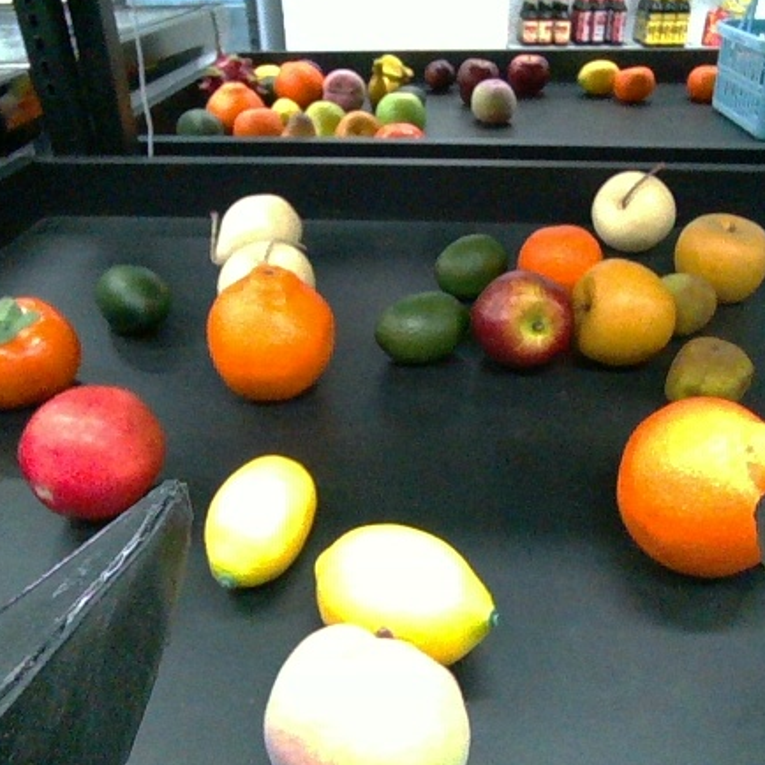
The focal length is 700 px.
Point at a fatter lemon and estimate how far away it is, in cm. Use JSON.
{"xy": [401, 591], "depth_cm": 33.7}
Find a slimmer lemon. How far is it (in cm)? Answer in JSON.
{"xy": [259, 520], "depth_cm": 38.9}
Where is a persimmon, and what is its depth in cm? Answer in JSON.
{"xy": [13, 351], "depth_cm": 52.3}
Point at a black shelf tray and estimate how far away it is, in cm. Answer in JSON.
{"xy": [554, 432], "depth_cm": 53.0}
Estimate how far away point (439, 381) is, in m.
0.591
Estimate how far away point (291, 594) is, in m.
0.393
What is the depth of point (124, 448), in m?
0.427
